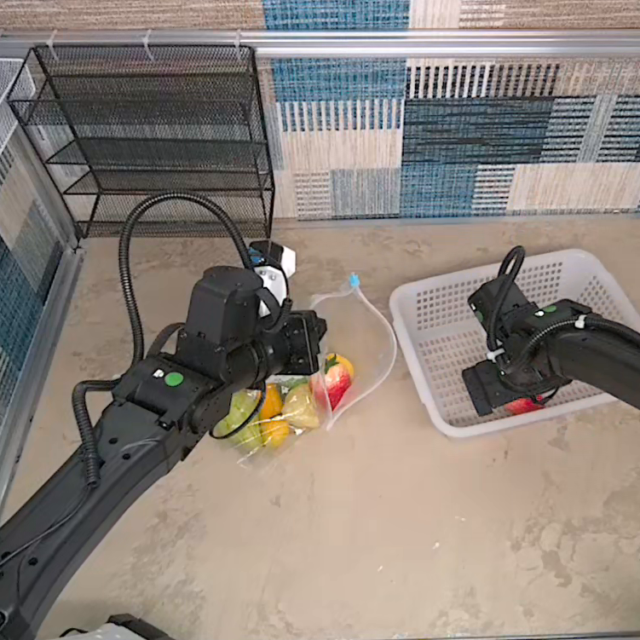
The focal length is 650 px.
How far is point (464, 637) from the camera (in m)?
0.798
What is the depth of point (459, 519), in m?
0.878
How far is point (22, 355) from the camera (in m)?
1.098
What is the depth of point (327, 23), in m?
0.957
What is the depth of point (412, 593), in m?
0.824
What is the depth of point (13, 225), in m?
1.078
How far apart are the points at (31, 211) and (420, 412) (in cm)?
77.5
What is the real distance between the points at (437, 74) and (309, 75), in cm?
20.4
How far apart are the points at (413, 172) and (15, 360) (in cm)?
75.6
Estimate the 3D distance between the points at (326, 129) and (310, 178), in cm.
10.9
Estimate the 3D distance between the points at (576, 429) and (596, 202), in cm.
49.0
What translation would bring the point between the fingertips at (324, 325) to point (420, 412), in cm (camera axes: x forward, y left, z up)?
8.5, -12.6, -12.4
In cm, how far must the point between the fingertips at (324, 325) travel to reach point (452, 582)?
37.2
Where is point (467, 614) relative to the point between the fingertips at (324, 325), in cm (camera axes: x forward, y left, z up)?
1.6, -17.7, -36.1
